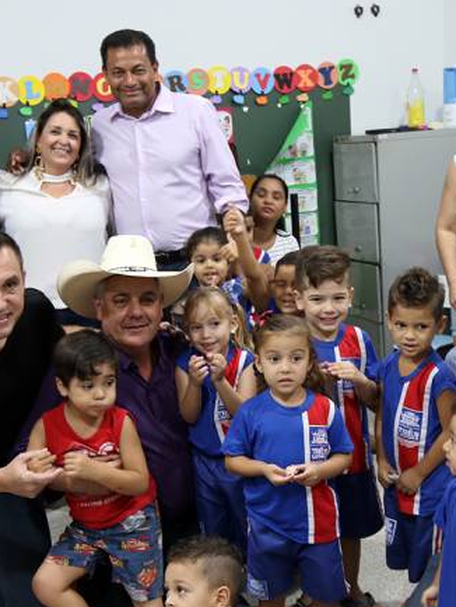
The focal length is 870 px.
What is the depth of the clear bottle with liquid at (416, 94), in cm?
551.6
